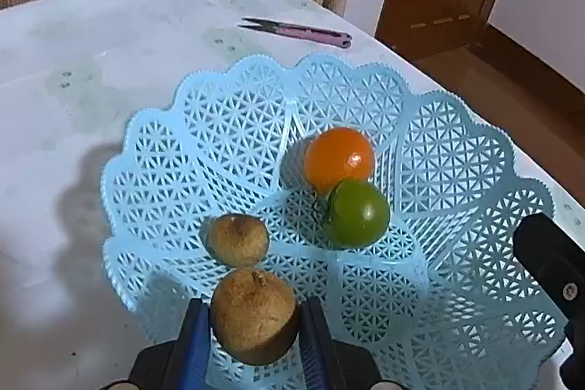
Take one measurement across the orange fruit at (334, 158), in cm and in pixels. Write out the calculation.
Physical span ≈ 4.1 cm
Opposite edges: (302, 169), (372, 146)
Span in pixels = sqrt((372 - 302)^2 + (169 - 146)^2) = 74 px
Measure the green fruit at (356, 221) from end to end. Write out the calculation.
Physical span ≈ 3.4 cm
Opposite edges: (354, 249), (360, 179)
Span in pixels = sqrt((360 - 354)^2 + (249 - 179)^2) = 70 px
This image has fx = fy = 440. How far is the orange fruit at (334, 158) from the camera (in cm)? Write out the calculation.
Depth = focal length * physical span / span in pixels = 440 * 4.1 / 74 = 24.4 cm
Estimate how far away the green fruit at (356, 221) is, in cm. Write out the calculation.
Depth = focal length * physical span / span in pixels = 440 * 3.4 / 70 = 21.4 cm
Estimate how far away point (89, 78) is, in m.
0.306
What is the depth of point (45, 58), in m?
0.320
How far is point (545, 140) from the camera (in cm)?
169.6
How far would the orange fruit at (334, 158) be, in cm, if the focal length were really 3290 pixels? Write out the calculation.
Depth = focal length * physical span / span in pixels = 3290 * 4.1 / 74 = 182.3 cm
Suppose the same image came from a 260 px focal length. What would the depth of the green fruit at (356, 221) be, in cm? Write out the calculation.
Depth = focal length * physical span / span in pixels = 260 * 3.4 / 70 = 12.6 cm
